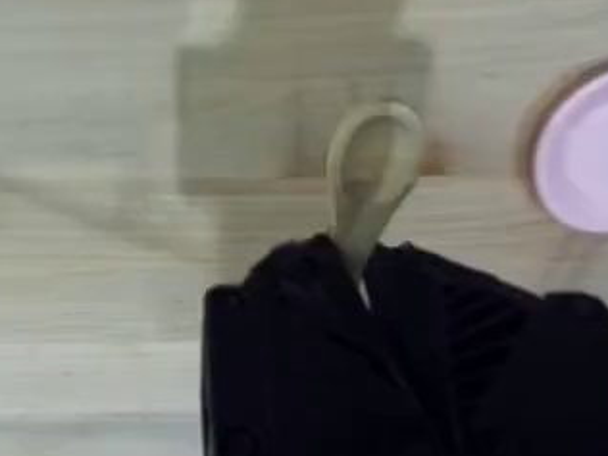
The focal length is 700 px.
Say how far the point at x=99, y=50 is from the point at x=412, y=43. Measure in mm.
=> I get 135 millimeters.
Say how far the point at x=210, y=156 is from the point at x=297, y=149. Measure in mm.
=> I get 40 millimeters.
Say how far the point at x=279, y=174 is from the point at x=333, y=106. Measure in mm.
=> I get 39 millimeters.
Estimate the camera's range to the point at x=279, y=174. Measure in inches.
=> Roughly 12.9 inches.
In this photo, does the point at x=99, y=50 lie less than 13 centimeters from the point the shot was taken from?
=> No
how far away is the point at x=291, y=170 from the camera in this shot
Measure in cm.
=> Estimated at 32.8 centimeters.
